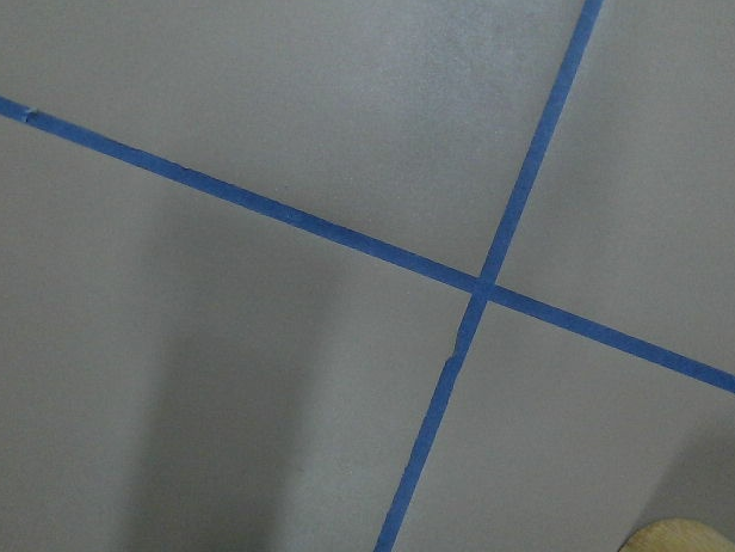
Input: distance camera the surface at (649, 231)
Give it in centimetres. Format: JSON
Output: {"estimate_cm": 32.4}
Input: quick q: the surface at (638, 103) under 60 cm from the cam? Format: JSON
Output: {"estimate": true}
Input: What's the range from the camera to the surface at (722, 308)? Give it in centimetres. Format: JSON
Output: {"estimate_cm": 32.4}
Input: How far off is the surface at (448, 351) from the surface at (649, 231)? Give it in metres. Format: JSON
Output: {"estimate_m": 0.139}
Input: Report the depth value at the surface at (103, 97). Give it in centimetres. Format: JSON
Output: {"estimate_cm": 32.4}
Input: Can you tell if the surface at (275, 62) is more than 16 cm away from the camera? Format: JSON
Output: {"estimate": true}
